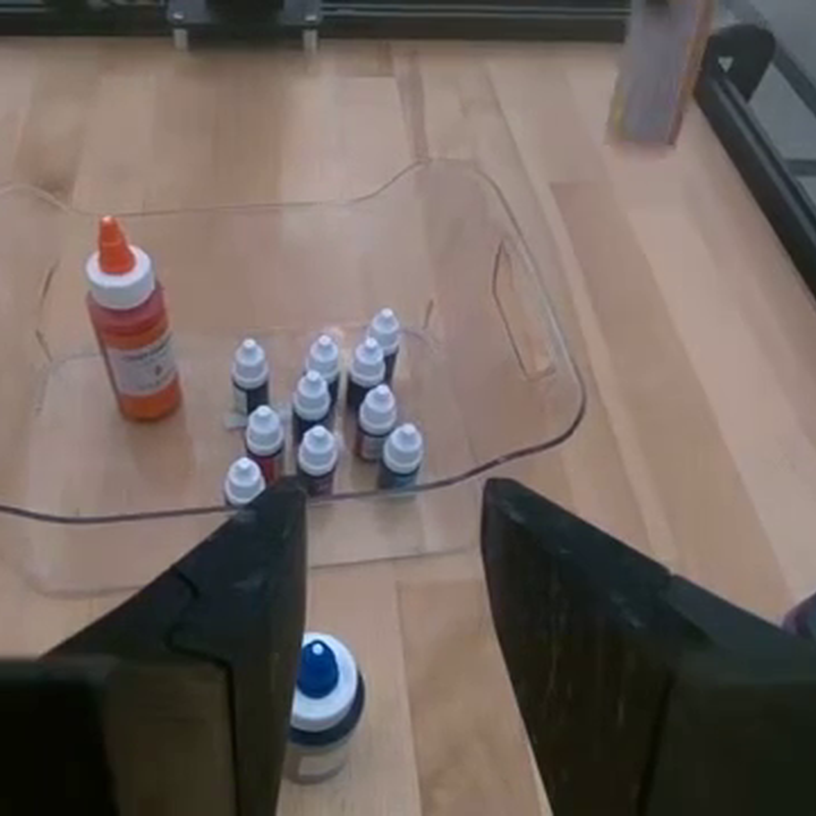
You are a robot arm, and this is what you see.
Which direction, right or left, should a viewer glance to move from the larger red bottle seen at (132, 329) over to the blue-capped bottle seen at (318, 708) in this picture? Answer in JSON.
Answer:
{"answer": "right"}
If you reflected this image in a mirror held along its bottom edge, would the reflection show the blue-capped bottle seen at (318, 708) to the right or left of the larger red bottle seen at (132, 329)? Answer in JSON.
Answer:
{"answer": "right"}
